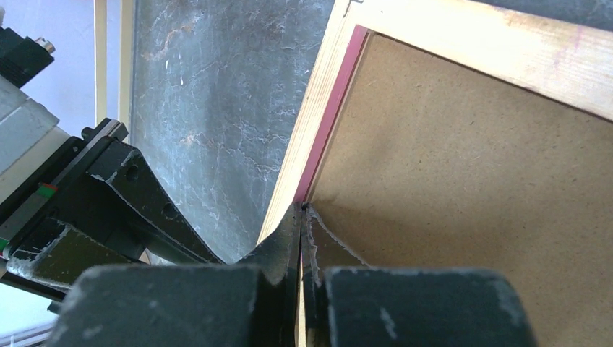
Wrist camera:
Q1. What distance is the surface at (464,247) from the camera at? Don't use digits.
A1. Four inches

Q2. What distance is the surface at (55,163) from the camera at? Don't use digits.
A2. Five inches

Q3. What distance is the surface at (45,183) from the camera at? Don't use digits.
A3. Five inches

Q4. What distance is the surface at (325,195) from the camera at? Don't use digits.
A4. Six inches

